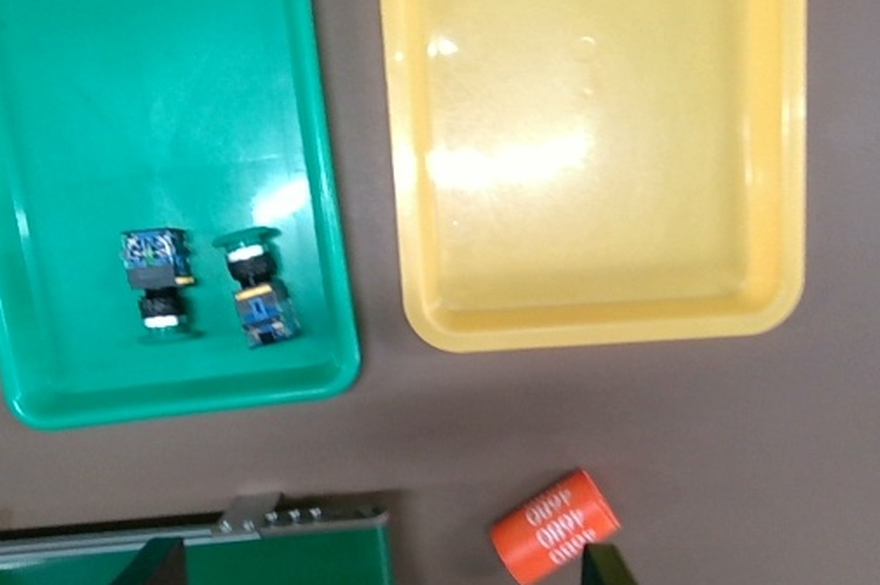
Q: Which direction on screen, down or up, brings the orange printed cylinder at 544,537 to the yellow tray at 598,49?
A: up
Q: What's the horizontal direction, as seen in this image, that the yellow tray at 598,49 should be moved to line up with the gripper?
A: left
Q: Which sideways direction, as seen in the image, moves the gripper away from the orange printed cylinder?
A: left
